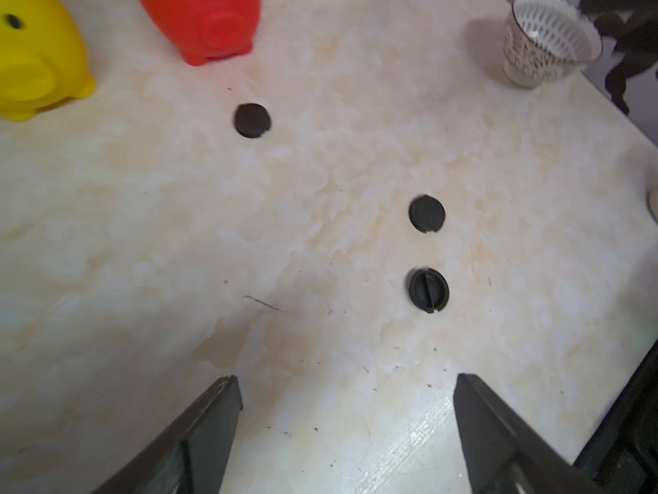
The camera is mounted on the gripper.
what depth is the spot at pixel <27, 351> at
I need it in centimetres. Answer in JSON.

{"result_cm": 19.3}

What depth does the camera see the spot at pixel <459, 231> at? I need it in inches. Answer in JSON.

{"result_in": 10.4}

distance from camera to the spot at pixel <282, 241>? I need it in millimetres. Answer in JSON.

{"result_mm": 239}

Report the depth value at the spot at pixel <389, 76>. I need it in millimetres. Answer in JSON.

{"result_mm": 322}

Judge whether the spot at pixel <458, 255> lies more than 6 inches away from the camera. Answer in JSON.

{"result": true}

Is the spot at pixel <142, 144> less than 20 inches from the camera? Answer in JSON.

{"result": true}

